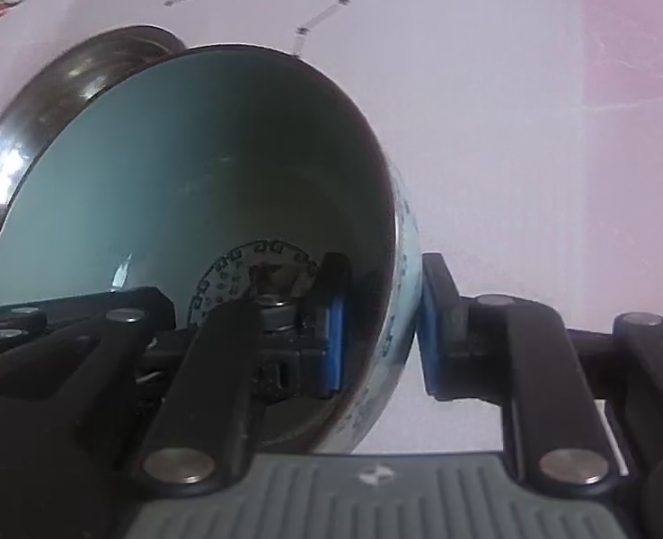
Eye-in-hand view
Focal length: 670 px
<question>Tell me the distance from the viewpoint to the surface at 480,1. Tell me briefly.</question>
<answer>Maybe 291mm.</answer>
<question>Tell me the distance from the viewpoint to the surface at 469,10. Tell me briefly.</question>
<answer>Maybe 292mm.</answer>
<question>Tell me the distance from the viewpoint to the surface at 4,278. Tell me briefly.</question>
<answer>Maybe 166mm.</answer>
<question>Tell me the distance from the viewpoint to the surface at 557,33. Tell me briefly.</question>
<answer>Maybe 266mm.</answer>
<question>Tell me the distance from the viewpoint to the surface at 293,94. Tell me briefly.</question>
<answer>Maybe 153mm.</answer>
